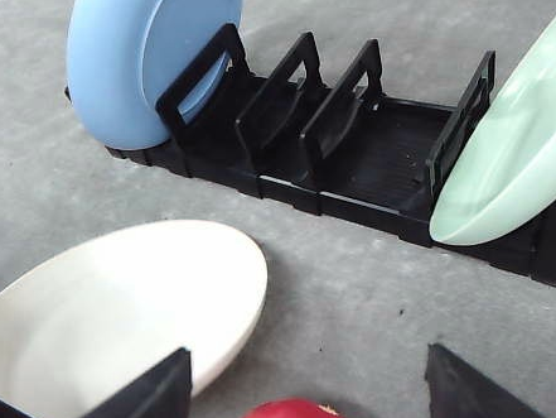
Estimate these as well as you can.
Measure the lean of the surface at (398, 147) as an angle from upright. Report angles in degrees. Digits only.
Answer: 90
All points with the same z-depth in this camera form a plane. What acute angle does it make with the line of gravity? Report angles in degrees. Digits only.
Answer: 46
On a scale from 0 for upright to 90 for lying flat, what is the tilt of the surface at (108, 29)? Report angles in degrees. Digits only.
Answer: 2
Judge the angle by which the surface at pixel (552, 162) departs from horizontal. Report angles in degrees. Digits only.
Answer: 77
